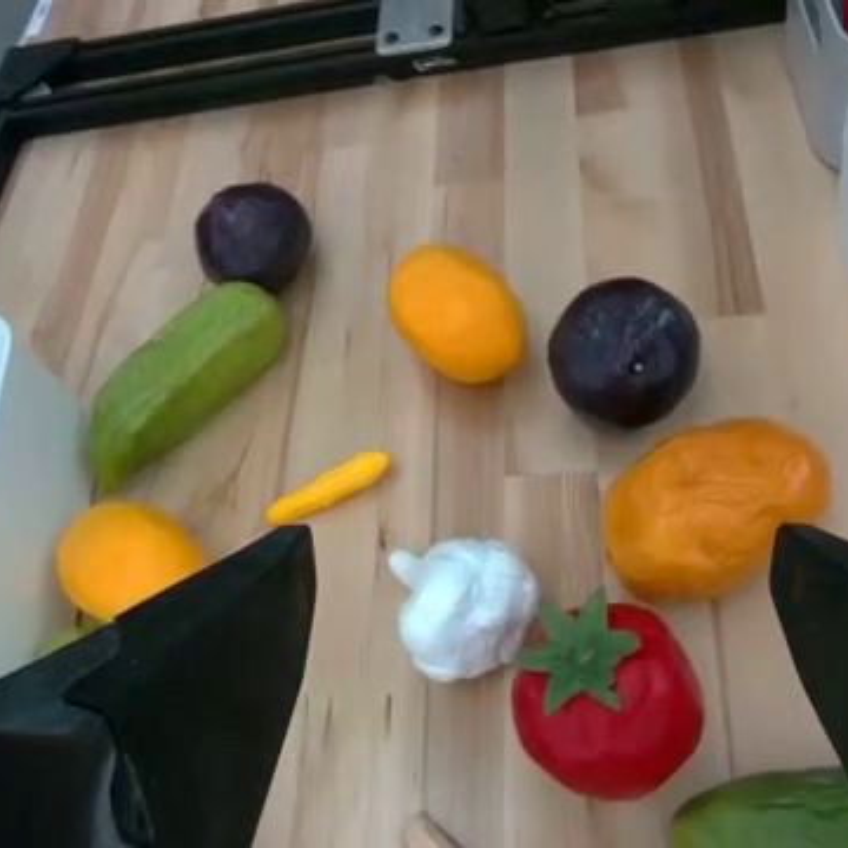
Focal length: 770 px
> How wide is the red tomato seen at column 608, row 703 from the gripper's point of view? Report lengths in millimetres.
around 66 mm
